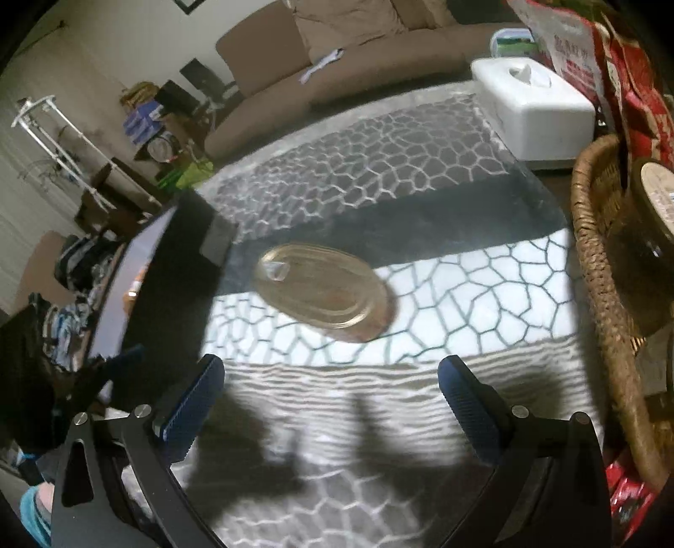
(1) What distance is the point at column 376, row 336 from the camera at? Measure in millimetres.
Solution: roughly 219 mm
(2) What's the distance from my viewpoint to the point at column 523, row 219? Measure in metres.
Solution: roughly 0.197 m
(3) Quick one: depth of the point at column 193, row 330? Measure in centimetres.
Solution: roughly 31.1 cm
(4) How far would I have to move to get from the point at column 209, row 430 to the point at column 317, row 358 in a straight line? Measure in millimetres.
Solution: roughly 171 mm
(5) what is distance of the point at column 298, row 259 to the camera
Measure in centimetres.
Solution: roughly 25.5 cm
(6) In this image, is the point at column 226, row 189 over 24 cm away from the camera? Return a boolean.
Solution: true
